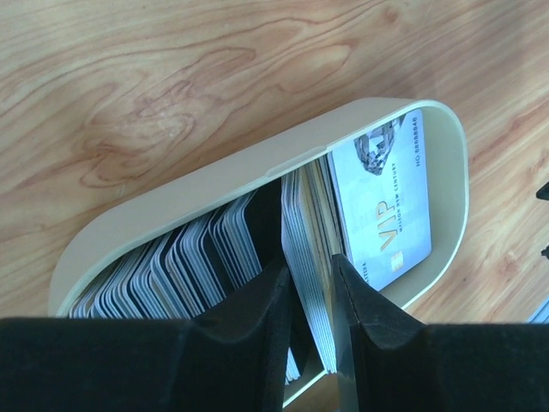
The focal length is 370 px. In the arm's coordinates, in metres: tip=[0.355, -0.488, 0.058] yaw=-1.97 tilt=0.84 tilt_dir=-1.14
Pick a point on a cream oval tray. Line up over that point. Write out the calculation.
Cream oval tray: pixel (171, 205)
Spot straight below the gripper: (313, 255)
Error right in the image ≈ -0.050 m
Error up in the image ≈ 0.027 m
Image right, in the arm's axes = (cos(yaw), sin(yaw)) = (cos(-1.97), sin(-1.97)) = (-0.389, -0.921)
Image up, in the arm's axes = (-sin(yaw), cos(yaw)) = (0.921, -0.389)
Move = error right · image right + error up · image up = -0.050 · (-0.389, -0.921) + 0.027 · (0.921, -0.389) = (0.044, 0.036) m
Target = tip + move = (0.355, -0.488) + (0.044, 0.036) = (0.399, -0.452) m
Length of the move = √(0.044² + 0.036²) = 0.057 m
Lined up before the move (within 0.02 m)? 0.057 ≥ 0.02, so no
